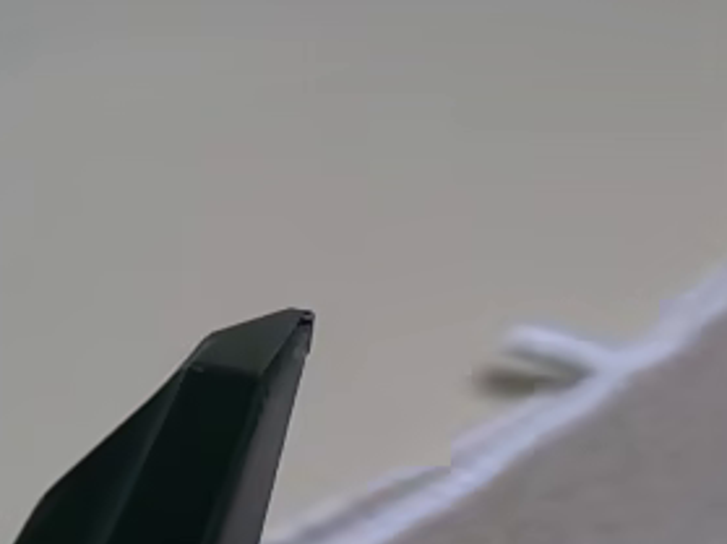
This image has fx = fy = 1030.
Distance, pixel 303,428 to pixel 27,477 in meters? Just the number. 0.066
For this image, determine the depth of pixel 303,428. [meters] Just the number. 0.270
Work out how far pixel 725,391 is from the camera's viewpoint. [meters] Just the number. 0.274
Of pixel 27,477 and pixel 241,402, which is a longer way from the camera? pixel 27,477
